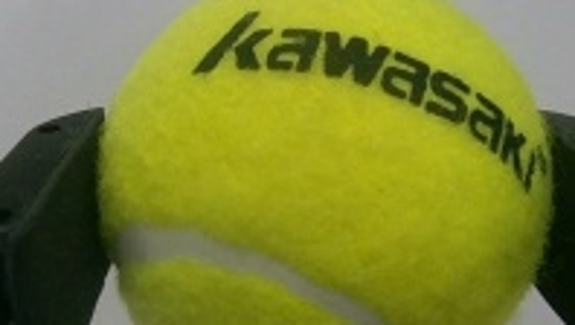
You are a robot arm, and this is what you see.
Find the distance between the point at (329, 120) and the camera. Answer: The camera is 7.9 centimeters from the point at (329, 120).
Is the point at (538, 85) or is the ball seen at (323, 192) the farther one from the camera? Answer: The more distant is the point at (538, 85).
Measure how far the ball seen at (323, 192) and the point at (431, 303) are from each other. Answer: Around 2.0 centimeters.
